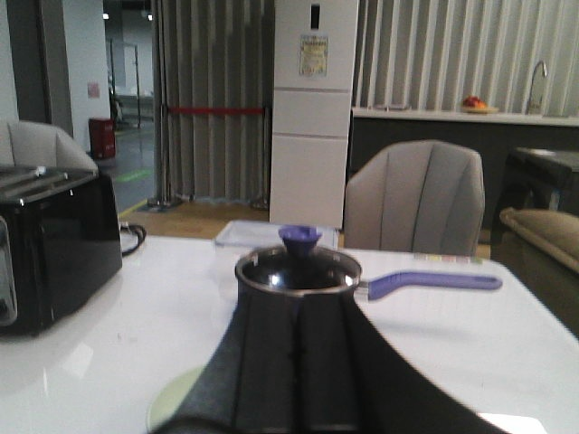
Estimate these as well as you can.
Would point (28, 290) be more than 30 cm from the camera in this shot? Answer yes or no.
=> Yes
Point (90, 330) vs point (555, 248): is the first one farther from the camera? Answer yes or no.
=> No
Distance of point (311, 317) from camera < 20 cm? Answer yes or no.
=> Yes
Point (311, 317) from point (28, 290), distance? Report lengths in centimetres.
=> 55.7
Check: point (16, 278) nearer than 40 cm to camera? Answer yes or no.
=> No
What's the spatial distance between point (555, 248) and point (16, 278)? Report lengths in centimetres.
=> 142.4
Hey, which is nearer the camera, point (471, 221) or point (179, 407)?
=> point (179, 407)
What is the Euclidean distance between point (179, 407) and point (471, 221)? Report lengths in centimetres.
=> 146.8
